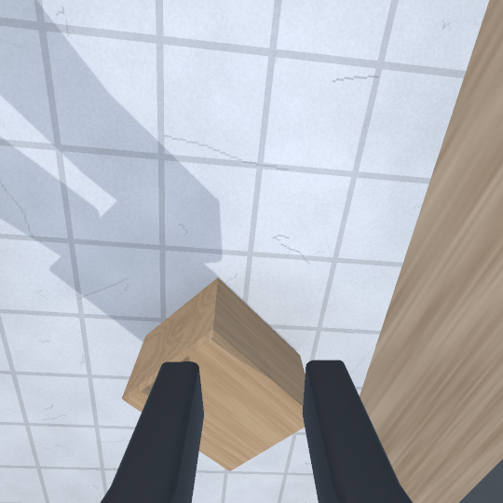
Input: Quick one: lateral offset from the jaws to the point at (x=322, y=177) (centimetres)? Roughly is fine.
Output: right: 2 cm
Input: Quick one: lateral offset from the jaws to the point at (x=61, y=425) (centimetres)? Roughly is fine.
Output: left: 8 cm
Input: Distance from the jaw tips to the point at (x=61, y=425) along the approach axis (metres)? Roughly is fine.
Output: 0.03 m
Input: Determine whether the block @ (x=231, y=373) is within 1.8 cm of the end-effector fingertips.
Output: yes
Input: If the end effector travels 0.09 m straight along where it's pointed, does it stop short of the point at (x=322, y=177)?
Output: no
